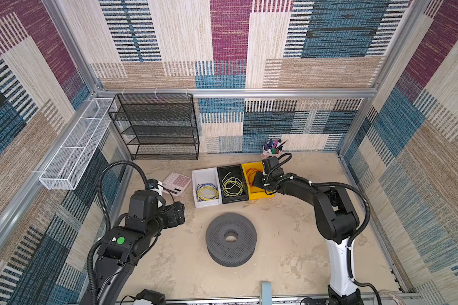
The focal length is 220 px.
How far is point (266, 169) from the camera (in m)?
0.869
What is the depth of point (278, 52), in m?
0.866
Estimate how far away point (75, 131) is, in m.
0.793
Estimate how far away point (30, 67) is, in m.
0.647
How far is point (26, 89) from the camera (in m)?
0.635
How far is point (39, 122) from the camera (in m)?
0.677
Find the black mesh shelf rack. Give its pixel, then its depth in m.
(161, 126), 1.125 m
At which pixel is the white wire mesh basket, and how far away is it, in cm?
(66, 169), 71.6 cm
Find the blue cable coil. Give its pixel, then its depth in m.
(210, 192), 1.016 m
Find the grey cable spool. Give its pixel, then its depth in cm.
(228, 254), 80.9 cm
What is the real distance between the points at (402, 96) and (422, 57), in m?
0.135
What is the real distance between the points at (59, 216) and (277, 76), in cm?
98.2
